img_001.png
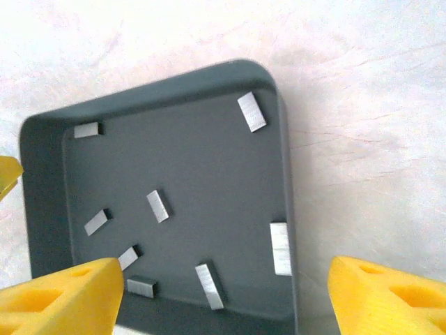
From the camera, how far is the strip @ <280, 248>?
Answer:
about 18.9cm
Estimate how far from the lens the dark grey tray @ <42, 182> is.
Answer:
about 28.8cm
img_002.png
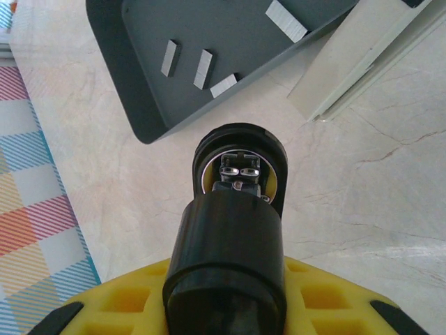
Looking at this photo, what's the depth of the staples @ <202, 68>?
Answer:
about 26.1cm
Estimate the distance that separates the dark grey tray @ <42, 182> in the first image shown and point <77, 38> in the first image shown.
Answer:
about 15.5cm
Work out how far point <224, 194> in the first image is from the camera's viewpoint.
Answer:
about 21.0cm
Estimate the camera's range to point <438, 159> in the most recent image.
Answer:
about 17.0cm
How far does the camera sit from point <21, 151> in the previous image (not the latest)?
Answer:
about 27.3cm
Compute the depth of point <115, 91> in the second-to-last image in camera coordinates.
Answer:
about 26.3cm
